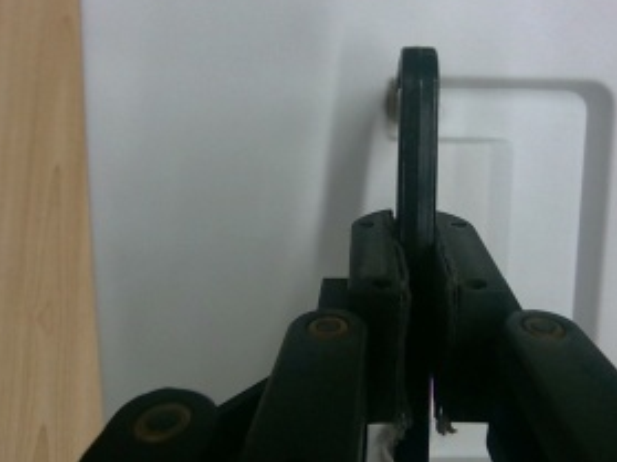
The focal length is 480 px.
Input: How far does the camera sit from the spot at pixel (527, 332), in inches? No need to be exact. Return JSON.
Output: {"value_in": 3}
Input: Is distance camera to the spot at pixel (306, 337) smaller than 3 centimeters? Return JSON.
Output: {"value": false}
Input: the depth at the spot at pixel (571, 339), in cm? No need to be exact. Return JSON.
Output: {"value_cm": 7}
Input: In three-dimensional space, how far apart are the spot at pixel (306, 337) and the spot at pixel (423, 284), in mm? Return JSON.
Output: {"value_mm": 31}
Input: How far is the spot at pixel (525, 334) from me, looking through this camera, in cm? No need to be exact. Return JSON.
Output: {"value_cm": 7}
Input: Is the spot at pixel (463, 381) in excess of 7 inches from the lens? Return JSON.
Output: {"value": false}
